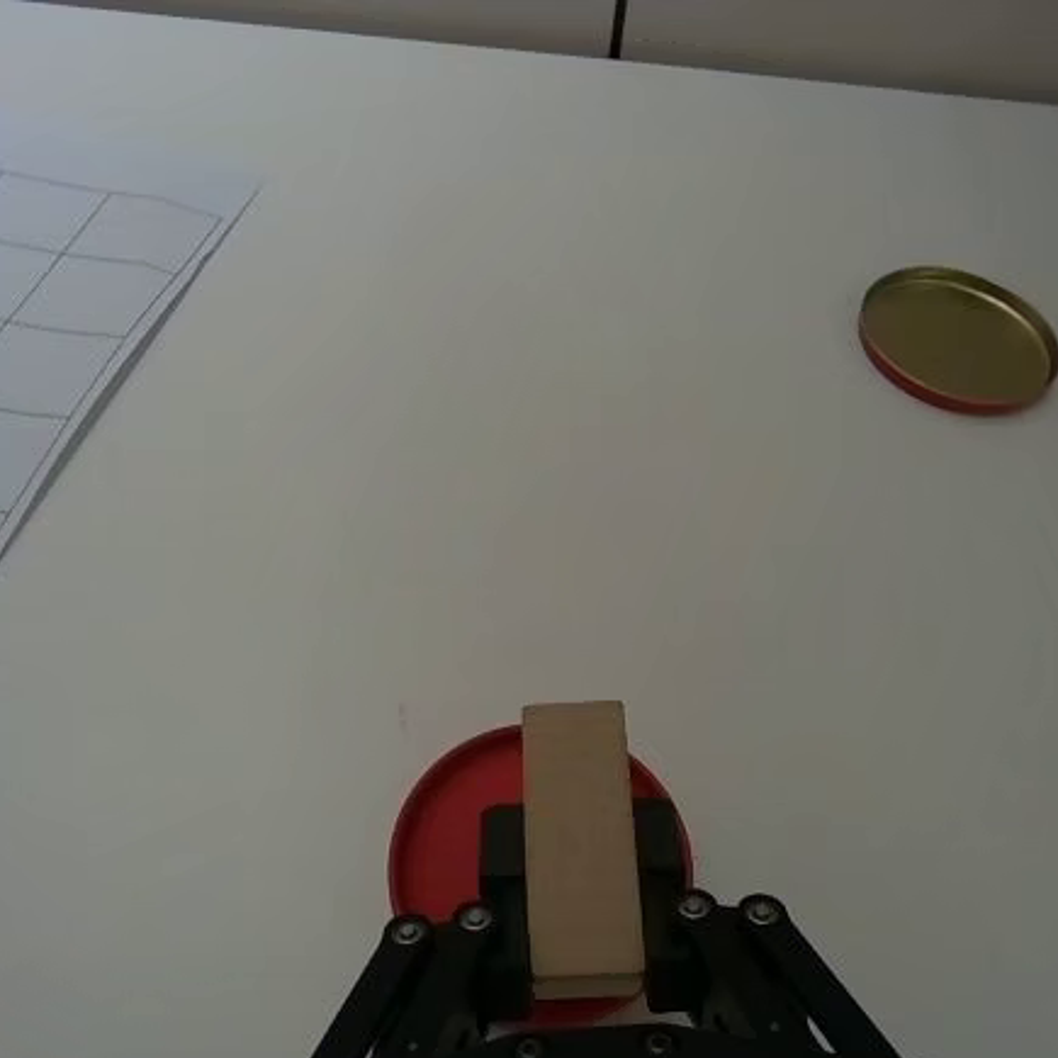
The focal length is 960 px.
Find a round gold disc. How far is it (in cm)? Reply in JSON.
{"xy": [957, 336], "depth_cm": 32.0}
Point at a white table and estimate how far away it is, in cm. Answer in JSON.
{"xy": [580, 487], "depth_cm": 27.4}
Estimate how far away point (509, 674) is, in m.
0.239
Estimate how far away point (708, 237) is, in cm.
33.9
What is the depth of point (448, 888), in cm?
20.3
